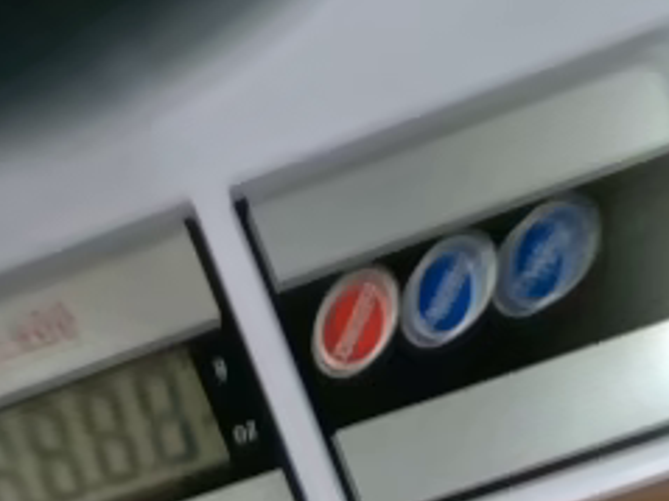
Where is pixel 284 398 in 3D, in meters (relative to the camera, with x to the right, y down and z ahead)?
(-0.007, 0.022, 0.134)

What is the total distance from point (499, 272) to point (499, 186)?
0.012 meters

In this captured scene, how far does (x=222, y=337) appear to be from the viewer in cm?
13.4

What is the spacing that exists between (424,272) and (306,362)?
0.022 m

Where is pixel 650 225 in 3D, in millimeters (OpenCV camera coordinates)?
(44, -3, 128)

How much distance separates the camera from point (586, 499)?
135mm

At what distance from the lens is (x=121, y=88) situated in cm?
13.2

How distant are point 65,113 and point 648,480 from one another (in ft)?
0.332

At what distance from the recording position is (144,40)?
5.22 inches

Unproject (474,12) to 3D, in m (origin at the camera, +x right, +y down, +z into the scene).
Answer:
(0.019, -0.033, 0.128)

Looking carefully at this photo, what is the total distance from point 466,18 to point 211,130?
39 mm

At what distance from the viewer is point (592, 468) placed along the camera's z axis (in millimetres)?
133

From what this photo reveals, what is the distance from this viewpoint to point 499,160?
0.129m

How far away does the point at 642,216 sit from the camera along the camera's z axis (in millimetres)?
128

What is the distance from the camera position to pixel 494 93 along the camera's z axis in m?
0.128

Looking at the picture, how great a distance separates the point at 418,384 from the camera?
13.3cm

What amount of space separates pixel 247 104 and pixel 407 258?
0.031 m
